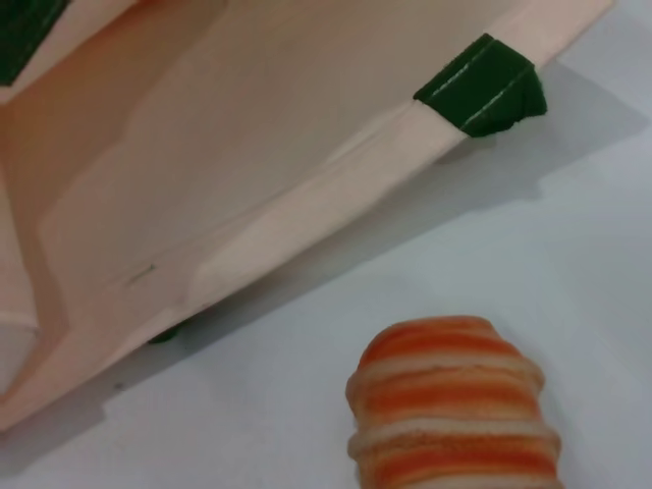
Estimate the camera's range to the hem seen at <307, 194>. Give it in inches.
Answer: 10.3 inches
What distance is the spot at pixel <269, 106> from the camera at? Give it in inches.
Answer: 11.8 inches
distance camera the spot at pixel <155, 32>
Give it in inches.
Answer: 13.2 inches
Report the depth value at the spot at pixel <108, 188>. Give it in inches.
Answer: 11.1 inches
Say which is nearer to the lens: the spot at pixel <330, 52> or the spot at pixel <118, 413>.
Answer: The spot at pixel <118, 413>
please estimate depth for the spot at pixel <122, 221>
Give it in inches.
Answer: 10.6 inches
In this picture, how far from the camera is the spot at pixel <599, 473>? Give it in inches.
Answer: 7.9 inches
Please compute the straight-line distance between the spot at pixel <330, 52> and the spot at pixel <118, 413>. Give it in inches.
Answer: 7.6 inches
